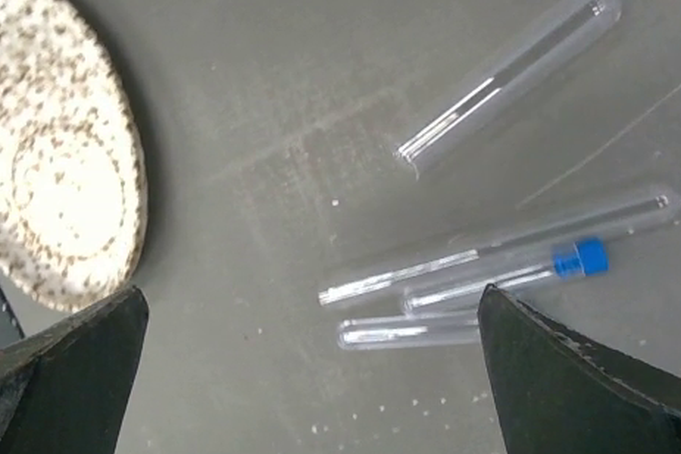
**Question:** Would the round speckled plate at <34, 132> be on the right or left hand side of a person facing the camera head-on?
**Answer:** Right.

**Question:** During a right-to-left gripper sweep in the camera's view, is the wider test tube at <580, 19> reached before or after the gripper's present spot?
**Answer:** Before.

